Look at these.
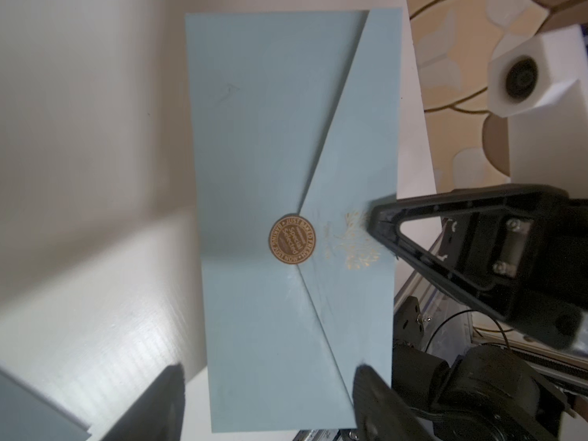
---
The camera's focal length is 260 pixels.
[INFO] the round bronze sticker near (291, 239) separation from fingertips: 6.8 cm
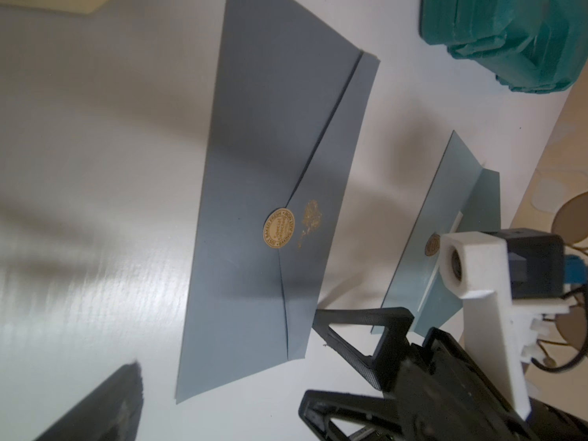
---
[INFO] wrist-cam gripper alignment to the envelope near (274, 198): right by 0.3 cm and up by 3.1 cm
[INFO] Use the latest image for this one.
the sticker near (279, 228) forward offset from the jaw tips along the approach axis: 9.2 cm
